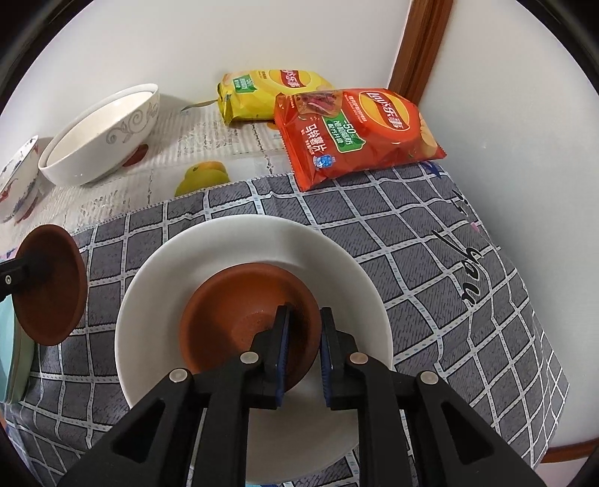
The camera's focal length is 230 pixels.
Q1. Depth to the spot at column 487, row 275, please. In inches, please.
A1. It's about 6.5 inches away.

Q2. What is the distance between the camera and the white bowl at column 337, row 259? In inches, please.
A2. Looks like 4.4 inches.

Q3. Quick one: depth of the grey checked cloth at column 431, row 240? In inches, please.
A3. 7.5 inches.

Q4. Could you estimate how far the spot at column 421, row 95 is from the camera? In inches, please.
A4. 14.0 inches or so.

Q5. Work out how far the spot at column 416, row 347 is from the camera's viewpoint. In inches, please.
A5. I'd say 5.2 inches.

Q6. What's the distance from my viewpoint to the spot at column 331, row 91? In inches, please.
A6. I'd estimate 7.7 inches.

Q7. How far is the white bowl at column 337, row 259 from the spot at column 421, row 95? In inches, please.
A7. ~18.8 inches

